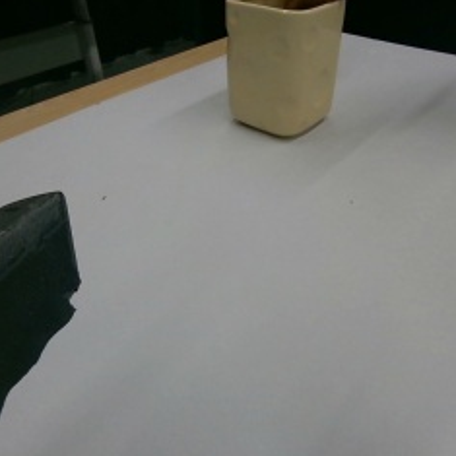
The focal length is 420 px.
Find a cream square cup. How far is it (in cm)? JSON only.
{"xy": [284, 63], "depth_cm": 34.1}
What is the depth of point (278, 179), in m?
0.339
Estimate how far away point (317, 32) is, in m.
0.334
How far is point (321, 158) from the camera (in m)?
0.366
